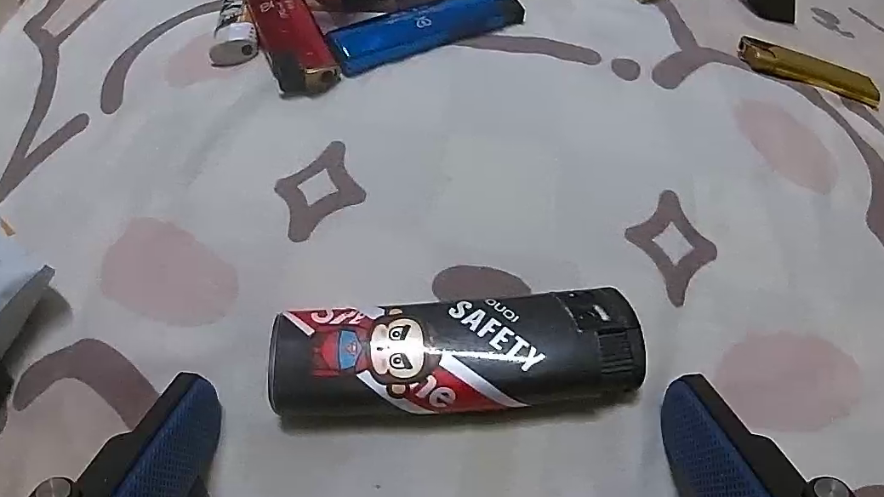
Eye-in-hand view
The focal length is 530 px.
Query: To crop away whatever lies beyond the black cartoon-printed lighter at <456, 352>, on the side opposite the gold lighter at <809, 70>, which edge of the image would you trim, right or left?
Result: left
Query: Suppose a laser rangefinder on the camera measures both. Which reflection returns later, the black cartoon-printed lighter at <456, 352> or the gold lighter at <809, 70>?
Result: the gold lighter
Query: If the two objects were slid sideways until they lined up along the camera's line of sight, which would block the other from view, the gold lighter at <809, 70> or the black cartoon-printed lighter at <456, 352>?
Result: the black cartoon-printed lighter
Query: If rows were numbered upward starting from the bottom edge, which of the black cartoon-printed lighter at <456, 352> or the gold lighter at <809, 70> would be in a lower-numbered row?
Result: the black cartoon-printed lighter
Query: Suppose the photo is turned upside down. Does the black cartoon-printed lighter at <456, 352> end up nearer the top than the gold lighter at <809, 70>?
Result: yes
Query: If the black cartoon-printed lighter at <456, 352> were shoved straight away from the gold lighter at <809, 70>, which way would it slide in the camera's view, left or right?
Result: left
